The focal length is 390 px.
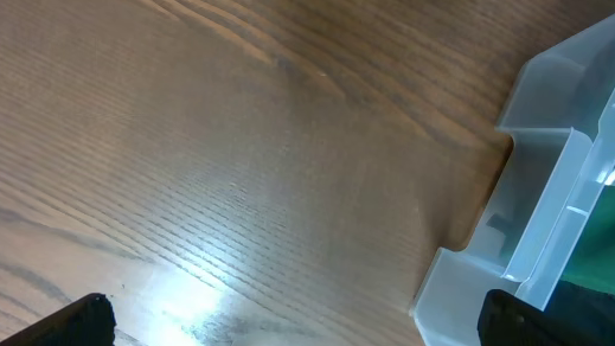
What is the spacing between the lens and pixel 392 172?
0.310 m

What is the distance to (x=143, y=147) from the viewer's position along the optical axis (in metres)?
0.293

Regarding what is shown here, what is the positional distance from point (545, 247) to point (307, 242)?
0.166 meters

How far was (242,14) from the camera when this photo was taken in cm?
29.2

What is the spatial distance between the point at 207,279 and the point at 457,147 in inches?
8.89

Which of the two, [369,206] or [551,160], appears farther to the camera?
[369,206]

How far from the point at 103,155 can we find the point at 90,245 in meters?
0.073

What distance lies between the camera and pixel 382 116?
30.6 centimetres

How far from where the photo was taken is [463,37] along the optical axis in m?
0.306

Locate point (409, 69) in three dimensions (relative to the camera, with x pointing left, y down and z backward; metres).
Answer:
(-0.079, -0.081, -0.304)

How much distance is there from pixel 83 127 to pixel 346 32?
216 millimetres

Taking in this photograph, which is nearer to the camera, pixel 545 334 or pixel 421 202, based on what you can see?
pixel 545 334

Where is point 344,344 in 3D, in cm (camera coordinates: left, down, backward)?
(-3.0, 14.1, -31.7)

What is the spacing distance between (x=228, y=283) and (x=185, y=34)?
0.648 feet

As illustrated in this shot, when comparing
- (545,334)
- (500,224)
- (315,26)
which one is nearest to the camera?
(545,334)

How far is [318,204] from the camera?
0.307 meters

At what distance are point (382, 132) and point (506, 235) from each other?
11.4 centimetres

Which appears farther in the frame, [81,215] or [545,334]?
[81,215]

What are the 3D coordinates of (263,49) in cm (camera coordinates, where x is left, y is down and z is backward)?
(3.4, -9.5, -29.5)

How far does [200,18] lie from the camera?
29.0 centimetres

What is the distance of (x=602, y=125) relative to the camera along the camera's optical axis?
0.596 ft

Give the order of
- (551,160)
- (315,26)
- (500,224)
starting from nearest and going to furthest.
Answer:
(551,160) < (500,224) < (315,26)

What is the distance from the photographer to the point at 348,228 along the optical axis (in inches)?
12.21
